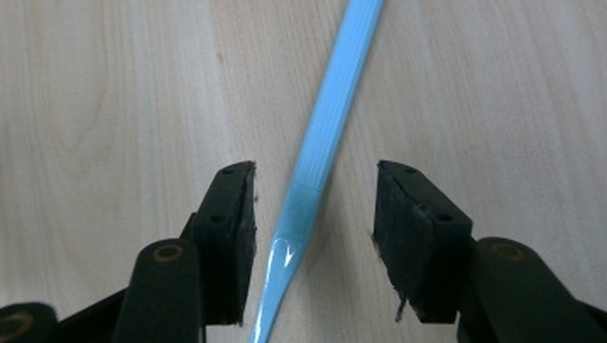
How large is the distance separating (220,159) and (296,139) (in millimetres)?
30

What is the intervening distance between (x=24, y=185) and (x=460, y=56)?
0.18 m

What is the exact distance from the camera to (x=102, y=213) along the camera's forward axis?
14.4cm

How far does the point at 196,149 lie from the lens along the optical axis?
0.14m

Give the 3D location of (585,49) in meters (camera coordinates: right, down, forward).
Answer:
(0.098, -0.043, 0.131)

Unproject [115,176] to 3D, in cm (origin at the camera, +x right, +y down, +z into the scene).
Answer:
(-7.6, 0.2, 14.5)

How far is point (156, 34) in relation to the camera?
0.15 meters

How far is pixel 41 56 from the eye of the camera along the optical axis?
0.15 meters

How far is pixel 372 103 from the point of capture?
0.14m

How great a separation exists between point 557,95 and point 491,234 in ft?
0.18

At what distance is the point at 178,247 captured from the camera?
0.07 m

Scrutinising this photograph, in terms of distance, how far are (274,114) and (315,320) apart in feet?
0.25

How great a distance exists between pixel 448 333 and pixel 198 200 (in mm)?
100

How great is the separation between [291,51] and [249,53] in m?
0.02

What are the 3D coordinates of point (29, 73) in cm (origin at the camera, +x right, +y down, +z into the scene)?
(-12.0, -4.3, 15.4)

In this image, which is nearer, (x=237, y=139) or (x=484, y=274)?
(x=484, y=274)

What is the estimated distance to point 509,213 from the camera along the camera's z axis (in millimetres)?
128

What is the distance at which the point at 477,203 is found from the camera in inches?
5.09

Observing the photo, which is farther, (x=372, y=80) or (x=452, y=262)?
(x=372, y=80)

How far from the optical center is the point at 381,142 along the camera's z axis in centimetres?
13.5

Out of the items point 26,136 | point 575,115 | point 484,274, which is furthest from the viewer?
point 26,136

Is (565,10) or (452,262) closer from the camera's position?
(452,262)

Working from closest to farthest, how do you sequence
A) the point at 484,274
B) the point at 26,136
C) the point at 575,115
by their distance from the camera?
the point at 484,274 < the point at 575,115 < the point at 26,136
